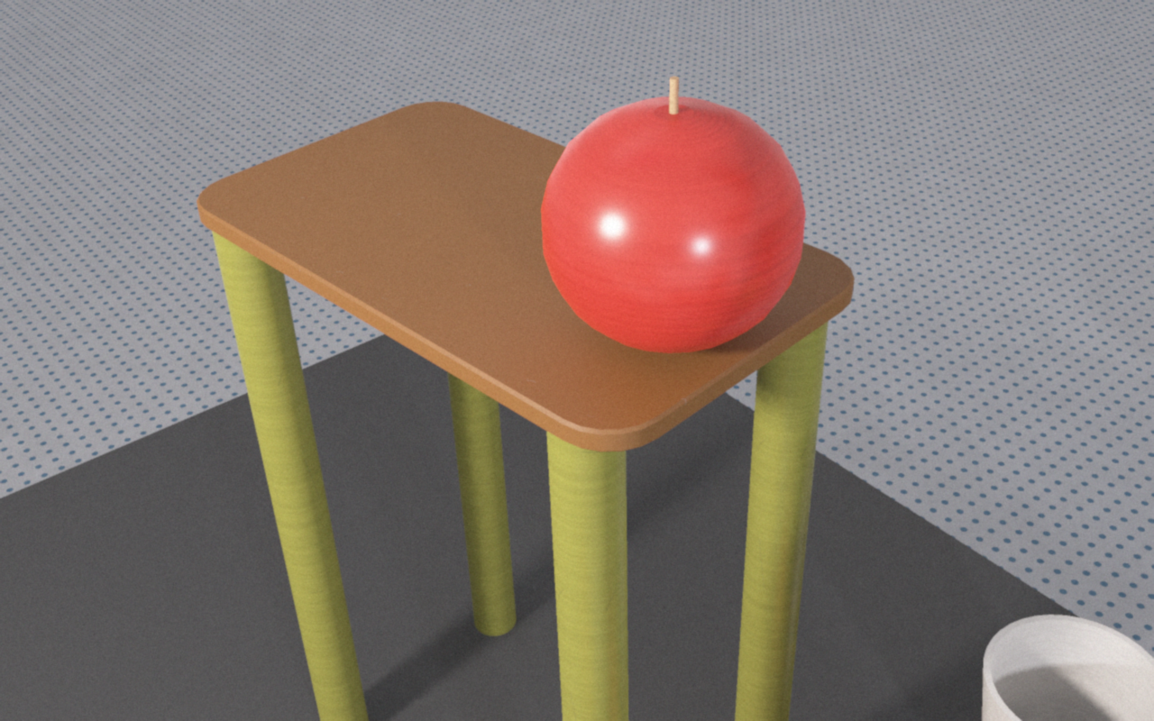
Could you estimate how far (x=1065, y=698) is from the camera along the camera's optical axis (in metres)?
0.594

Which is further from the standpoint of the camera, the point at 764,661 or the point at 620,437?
the point at 764,661

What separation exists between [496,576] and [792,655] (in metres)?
0.198

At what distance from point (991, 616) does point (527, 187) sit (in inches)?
15.40

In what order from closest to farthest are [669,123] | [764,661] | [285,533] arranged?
[669,123] → [764,661] → [285,533]

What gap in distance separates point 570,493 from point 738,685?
0.210 m

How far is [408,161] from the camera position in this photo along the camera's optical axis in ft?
1.636

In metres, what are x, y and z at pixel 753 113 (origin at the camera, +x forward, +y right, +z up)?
(2.919, 0.408, 0.573)

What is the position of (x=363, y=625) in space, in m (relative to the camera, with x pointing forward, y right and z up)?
(0.707, -0.119, -0.148)

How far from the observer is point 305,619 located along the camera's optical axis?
0.588m

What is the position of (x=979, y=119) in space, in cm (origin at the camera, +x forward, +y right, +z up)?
(285.3, 91.0, 54.5)

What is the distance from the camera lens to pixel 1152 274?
7.500 ft

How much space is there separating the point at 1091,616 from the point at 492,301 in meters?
1.423

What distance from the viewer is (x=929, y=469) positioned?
185.9 cm

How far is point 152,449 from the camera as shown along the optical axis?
2.767 feet

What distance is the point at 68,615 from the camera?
0.720 m

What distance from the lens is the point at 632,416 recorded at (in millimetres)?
358

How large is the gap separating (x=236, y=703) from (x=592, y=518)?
36.4 centimetres

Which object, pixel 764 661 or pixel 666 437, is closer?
pixel 764 661

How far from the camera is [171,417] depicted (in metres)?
2.018

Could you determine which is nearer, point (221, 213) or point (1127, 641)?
point (221, 213)

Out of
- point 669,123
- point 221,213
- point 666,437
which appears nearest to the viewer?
point 669,123

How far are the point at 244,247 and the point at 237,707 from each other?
30.8 centimetres
